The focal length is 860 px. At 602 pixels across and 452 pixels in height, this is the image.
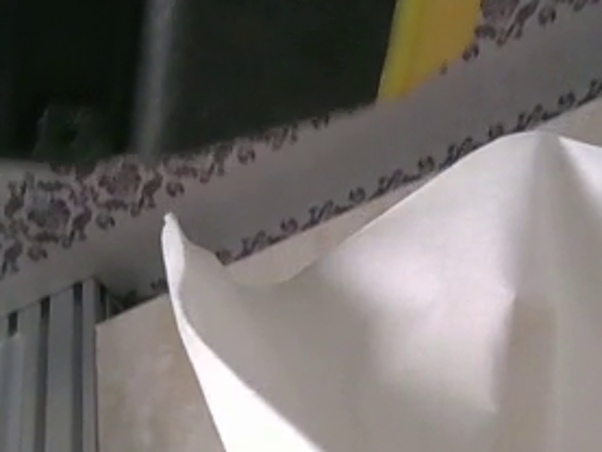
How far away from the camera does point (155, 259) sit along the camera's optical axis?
69.2cm

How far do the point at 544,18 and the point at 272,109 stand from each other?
0.535 metres

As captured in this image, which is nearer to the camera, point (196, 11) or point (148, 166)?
point (196, 11)

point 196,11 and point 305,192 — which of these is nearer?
point 196,11

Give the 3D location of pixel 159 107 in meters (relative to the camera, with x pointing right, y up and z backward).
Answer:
(-0.019, 0.016, -0.122)

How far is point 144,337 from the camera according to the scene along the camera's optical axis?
2.027 feet

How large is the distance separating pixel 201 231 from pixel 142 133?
561 millimetres

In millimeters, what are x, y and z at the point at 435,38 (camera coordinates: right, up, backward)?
(22, 30, -138)

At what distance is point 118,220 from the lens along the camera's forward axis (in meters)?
0.661

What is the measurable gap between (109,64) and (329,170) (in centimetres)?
54.4

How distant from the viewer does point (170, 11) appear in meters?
0.119

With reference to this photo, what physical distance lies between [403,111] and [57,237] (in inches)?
10.87

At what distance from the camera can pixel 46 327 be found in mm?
673

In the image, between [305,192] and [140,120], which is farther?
[305,192]

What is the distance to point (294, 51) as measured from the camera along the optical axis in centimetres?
12.7

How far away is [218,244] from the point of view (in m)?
0.693

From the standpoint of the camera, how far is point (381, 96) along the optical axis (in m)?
0.136

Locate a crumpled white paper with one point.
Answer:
(544, 433)
